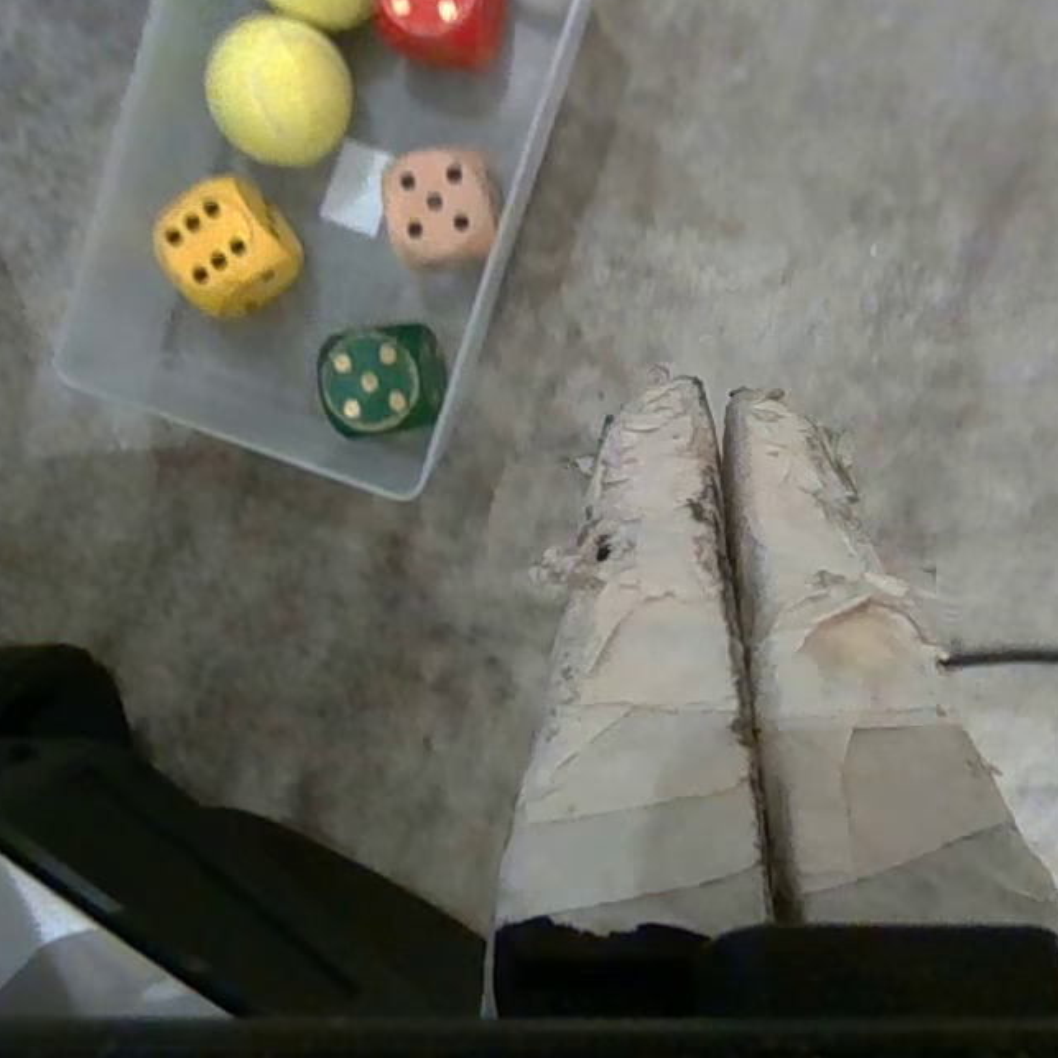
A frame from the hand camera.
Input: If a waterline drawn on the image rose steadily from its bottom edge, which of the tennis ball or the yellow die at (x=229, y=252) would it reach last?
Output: The tennis ball.
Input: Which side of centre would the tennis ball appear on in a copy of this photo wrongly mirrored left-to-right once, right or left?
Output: Right.
